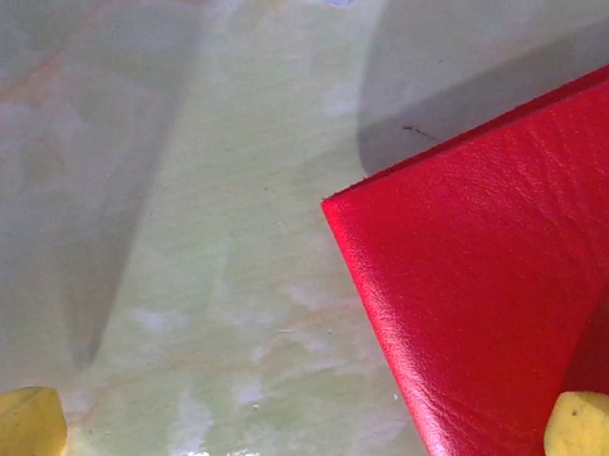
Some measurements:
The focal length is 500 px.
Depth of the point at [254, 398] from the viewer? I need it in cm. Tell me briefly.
The z-distance from the camera to the point at [254, 398] is 10 centimeters.
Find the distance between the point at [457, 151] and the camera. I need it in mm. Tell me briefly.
Seen from the camera, the point at [457, 151] lies at a depth of 85 millimeters.
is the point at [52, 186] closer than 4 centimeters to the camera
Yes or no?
No
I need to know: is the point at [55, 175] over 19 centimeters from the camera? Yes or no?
No
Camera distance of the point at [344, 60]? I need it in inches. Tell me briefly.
In this image, the depth of the point at [344, 60] is roughly 4 inches.
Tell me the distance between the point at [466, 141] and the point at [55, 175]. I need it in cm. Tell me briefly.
Taking depth into account, the point at [466, 141] and the point at [55, 175] are 8 centimeters apart.
